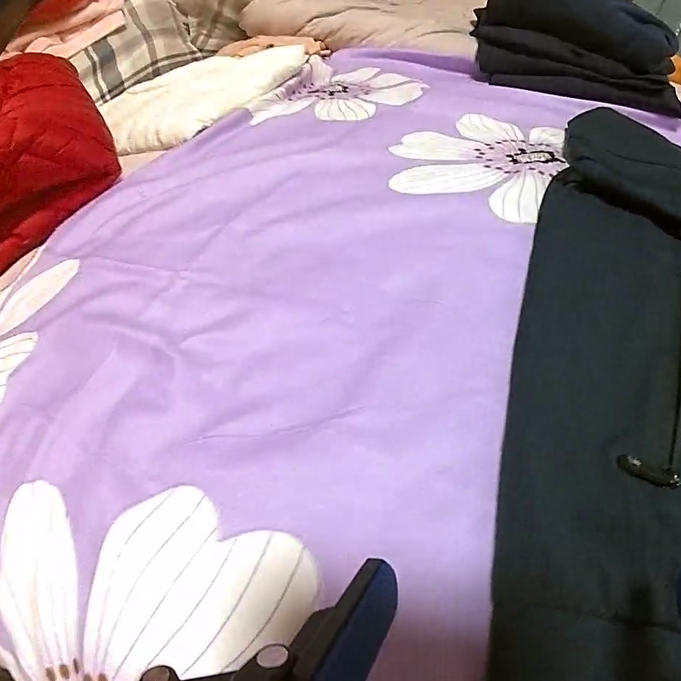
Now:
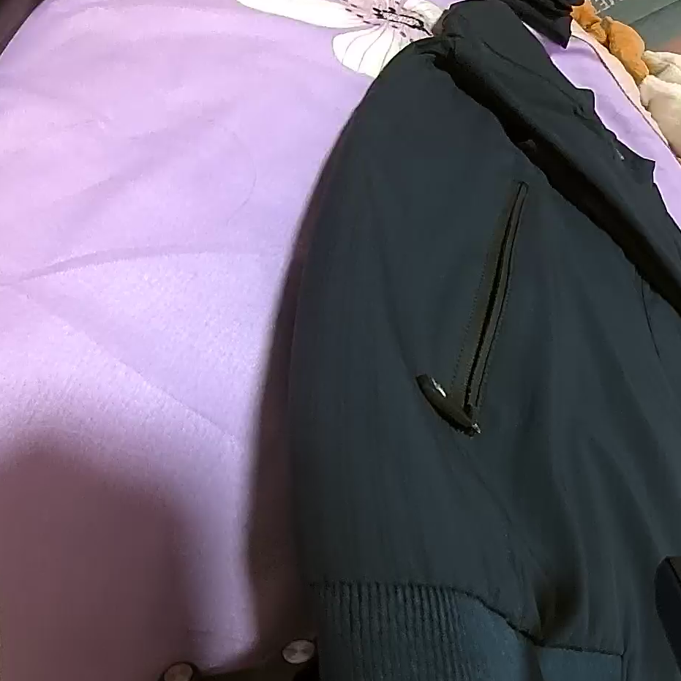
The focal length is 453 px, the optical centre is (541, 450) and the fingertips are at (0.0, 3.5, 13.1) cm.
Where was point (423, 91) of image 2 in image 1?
[577, 219]
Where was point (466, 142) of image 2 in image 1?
[626, 253]
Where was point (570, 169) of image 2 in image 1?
out of view
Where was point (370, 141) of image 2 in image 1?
[549, 280]
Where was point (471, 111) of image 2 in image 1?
[623, 222]
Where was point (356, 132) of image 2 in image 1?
[536, 276]
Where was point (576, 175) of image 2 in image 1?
out of view
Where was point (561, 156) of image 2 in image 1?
out of view
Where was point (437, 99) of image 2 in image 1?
[591, 223]
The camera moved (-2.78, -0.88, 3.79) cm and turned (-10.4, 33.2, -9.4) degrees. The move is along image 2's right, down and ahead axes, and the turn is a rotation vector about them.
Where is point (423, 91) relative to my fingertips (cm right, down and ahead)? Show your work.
Same point in image 1: (577, 219)
Lens distortion: too large to triangulate
Depth ≈ 18.1 cm
Right of the camera ≈ -6.4 cm
Down from the camera ≈ -19.5 cm
From the fingertips = (right, down, depth) − fingertips = (-6.4, -19.5, 18.1) − (0.0, 3.5, 13.1) = (-6.4, -23.0, 5.0) cm
Between the fingers? no
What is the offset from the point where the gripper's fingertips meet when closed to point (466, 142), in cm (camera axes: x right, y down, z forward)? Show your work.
Same point in image 1: (626, 253)
Lens distortion: too large to triangulate
Depth ≈ 19.1 cm
Right of the camera ≈ -3.8 cm
Down from the camera ≈ -15.9 cm
From the fingertips = (right, down, depth) − fingertips = (-3.8, -15.9, 19.1) − (0.0, 3.5, 13.1) = (-3.8, -19.4, 6.0) cm
Between the fingers? no
